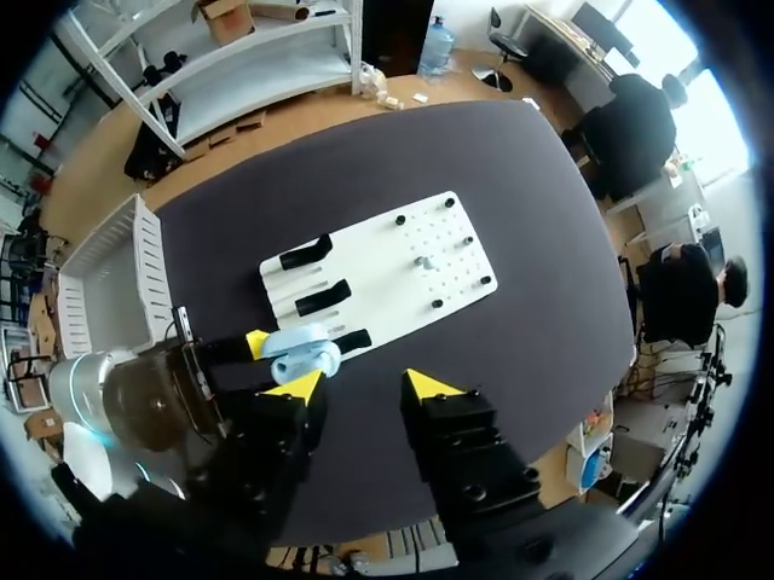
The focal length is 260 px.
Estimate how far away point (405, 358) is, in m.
0.322
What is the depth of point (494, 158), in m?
0.375
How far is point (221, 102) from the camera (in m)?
1.024
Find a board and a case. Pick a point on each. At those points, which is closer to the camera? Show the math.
Board: at (399, 285), depth ≈ 32.8 cm
Case: at (302, 354), depth ≈ 16.7 cm
Comparison: 16.7 < 32.8
Closer: case
